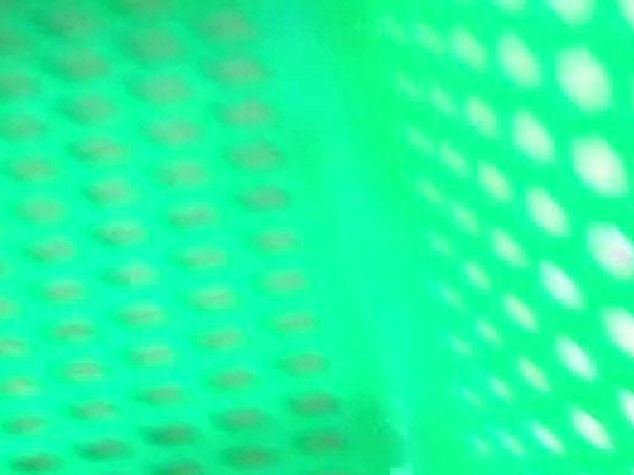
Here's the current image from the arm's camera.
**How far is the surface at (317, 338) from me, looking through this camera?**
149 millimeters

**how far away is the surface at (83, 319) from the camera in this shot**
150 millimeters

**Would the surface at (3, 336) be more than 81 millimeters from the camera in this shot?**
yes

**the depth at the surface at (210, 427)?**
150 millimeters

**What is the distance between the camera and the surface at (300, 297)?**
149 millimeters

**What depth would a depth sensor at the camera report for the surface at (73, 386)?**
151 millimeters

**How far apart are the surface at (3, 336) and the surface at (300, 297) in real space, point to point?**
49 millimeters

